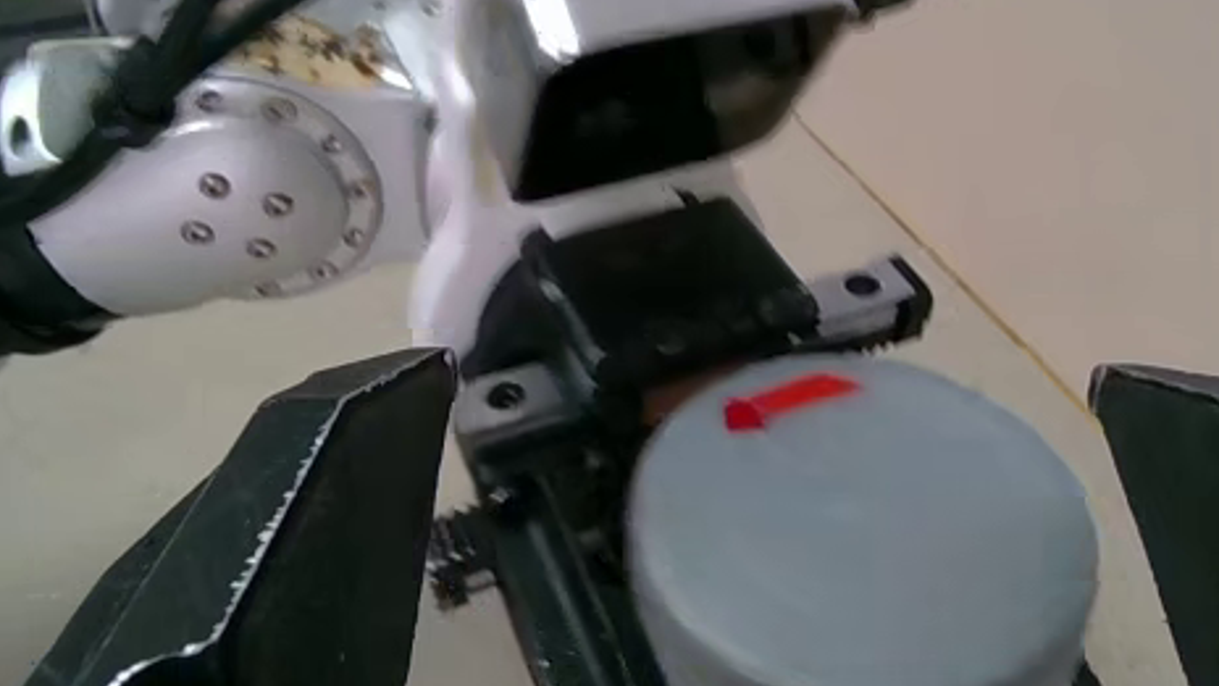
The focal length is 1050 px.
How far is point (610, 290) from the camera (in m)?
0.145
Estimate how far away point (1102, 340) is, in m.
0.425
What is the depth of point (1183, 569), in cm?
8.7
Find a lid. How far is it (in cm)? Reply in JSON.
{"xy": [860, 524], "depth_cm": 10.3}
